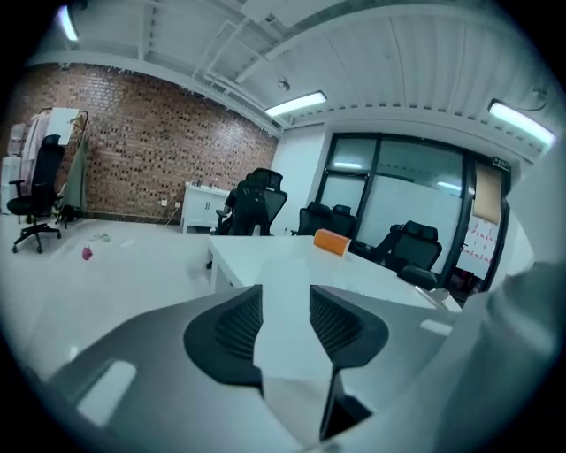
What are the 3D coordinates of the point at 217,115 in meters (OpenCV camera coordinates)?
(-1.271, -2.019, 1.953)

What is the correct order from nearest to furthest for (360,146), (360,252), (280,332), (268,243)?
(280,332) < (268,243) < (360,252) < (360,146)

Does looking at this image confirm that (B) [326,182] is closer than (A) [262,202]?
No

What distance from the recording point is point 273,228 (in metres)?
2.990

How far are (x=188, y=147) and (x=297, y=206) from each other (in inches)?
90.23

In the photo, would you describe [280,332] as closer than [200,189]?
Yes

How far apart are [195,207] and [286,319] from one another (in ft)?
7.593

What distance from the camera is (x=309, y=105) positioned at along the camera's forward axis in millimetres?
2097

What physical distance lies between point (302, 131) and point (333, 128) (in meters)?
0.714

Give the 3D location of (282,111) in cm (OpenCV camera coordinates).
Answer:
(-4.8, -192.5, 193.0)

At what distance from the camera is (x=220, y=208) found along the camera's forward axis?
2208 millimetres

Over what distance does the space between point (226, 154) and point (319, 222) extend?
220.9 cm

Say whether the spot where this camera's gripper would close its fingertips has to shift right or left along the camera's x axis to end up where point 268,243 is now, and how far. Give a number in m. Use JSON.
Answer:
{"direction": "left", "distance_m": 0.068}

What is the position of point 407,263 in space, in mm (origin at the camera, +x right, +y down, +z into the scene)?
(1194, 403, 1003)

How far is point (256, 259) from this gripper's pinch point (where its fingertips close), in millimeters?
232

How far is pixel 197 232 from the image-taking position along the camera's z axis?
2.136 metres

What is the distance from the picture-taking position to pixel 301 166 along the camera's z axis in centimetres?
259.7

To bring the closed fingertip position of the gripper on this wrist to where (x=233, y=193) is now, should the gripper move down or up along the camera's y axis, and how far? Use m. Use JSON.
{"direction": "up", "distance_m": 0.361}

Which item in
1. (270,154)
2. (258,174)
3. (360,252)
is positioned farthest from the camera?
(270,154)

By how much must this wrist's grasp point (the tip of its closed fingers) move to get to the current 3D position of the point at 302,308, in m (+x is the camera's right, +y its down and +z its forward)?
(0.019, 0.087, 0.084)

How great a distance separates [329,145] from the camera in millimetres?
2456

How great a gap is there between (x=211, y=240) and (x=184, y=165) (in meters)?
2.416

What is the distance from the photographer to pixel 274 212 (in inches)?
51.73

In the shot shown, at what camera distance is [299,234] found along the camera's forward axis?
173.1 centimetres

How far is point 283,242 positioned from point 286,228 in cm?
224.0

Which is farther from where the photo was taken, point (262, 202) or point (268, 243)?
point (262, 202)

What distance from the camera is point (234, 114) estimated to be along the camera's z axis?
2.163 meters
